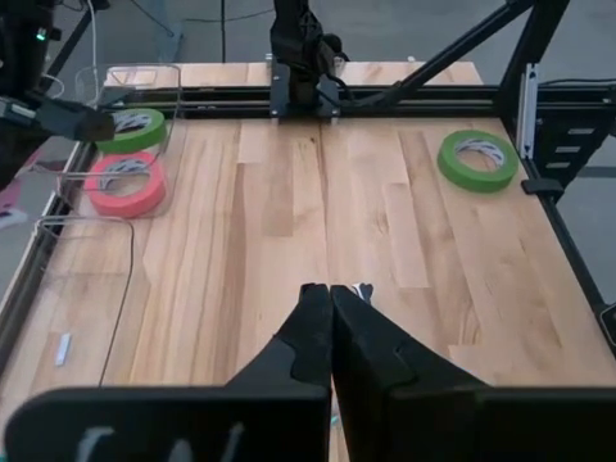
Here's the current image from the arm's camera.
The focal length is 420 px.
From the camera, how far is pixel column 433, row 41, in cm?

264 cm

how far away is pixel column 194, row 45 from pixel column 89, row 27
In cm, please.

75 cm

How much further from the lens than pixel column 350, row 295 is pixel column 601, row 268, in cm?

146 cm

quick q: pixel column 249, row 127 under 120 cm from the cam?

Yes

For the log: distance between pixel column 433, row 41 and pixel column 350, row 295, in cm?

292 cm

